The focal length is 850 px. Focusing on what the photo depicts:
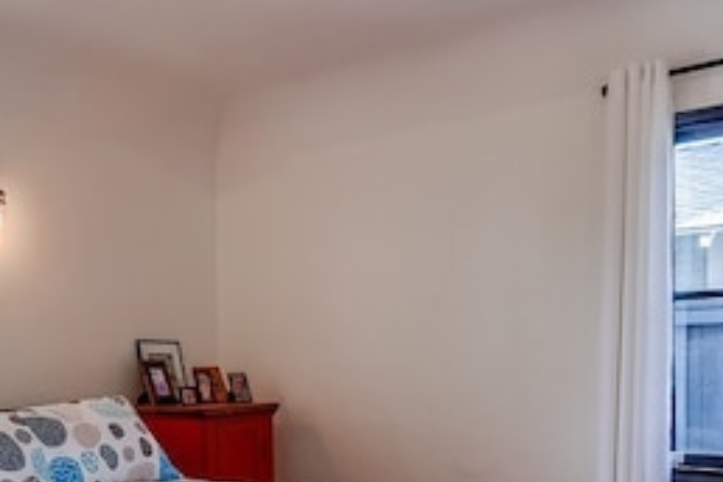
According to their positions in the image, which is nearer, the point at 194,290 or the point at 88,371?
the point at 88,371

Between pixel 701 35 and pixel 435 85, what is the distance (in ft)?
3.41

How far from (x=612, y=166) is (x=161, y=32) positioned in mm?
1951

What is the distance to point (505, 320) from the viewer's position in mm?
3974

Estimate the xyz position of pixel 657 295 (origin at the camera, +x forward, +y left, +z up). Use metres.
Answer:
(3.60, -1.08, -0.23)

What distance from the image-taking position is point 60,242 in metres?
3.78

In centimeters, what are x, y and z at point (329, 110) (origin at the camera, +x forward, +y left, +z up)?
(449, 19, 65)

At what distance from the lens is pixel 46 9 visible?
3409 millimetres

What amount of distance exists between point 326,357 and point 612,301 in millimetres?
1372

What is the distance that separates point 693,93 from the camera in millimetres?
3797

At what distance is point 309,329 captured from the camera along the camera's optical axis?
444 cm

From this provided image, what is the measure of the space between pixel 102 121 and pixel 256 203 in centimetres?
99

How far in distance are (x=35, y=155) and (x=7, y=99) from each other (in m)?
0.27

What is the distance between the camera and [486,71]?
413 cm

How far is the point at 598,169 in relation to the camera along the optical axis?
3884 millimetres

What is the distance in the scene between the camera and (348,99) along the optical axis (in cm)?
444

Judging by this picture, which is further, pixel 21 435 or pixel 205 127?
pixel 205 127

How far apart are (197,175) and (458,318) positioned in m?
1.63

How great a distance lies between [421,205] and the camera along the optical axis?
421 centimetres

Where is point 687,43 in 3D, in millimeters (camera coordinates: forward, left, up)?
(3813, -1200, 734)

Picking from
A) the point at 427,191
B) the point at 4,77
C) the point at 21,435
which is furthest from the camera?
the point at 427,191

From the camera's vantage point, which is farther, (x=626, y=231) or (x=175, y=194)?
(x=175, y=194)

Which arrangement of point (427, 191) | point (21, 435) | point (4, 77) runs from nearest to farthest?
1. point (21, 435)
2. point (4, 77)
3. point (427, 191)
